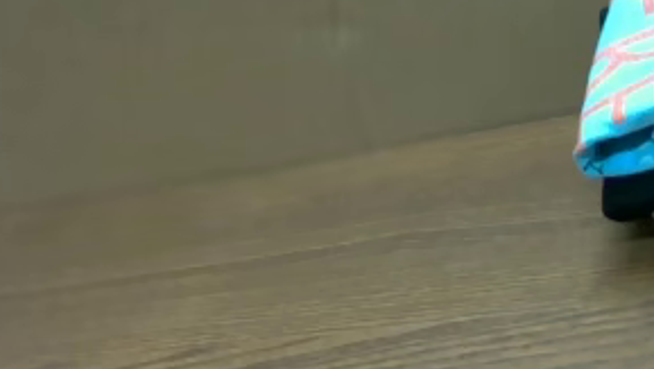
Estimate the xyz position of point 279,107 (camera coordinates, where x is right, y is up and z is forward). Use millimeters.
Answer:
(-40, 67, 644)

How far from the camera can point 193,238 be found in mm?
591

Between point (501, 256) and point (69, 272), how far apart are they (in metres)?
0.346

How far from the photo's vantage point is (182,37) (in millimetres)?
623

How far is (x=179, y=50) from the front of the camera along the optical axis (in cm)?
63.0

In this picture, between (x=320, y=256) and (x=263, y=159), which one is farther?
(x=263, y=159)

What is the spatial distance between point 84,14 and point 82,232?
18.9 cm

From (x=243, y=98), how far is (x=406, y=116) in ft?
0.467

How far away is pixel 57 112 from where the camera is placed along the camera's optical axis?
2.247ft

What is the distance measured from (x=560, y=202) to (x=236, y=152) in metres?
0.308

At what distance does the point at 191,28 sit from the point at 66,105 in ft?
0.488

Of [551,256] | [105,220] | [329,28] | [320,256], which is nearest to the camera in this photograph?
[551,256]

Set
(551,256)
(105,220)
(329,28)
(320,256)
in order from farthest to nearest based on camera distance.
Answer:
1. (105,220)
2. (329,28)
3. (320,256)
4. (551,256)

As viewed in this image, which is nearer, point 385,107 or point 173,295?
point 173,295

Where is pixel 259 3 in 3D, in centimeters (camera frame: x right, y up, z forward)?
(-5.4, 14.6, 59.4)

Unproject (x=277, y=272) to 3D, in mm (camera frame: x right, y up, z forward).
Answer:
(-33, -60, 509)

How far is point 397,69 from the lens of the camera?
60.4cm

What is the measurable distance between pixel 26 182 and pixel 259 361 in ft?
1.348

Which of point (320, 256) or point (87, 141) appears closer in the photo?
point (320, 256)

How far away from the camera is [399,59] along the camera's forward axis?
600mm

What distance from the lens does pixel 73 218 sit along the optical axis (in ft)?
2.295

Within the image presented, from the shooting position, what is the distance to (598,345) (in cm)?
35.9

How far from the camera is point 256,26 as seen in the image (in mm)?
606
